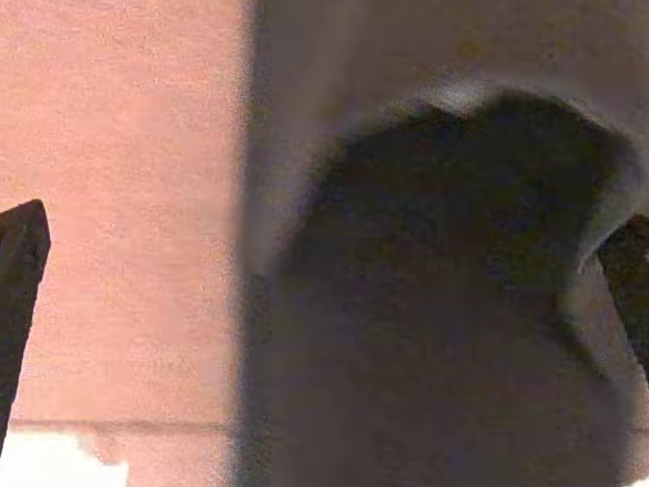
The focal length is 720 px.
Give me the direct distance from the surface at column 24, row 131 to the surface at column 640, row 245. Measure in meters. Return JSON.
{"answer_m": 0.163}
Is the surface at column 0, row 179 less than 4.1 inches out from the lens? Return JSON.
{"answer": false}
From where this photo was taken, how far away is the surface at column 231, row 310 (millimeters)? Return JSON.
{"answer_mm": 185}
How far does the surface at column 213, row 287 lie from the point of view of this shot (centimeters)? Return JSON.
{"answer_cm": 18.6}
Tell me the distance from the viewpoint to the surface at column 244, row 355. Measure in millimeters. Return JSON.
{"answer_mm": 182}
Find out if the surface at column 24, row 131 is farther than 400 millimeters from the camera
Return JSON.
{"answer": false}
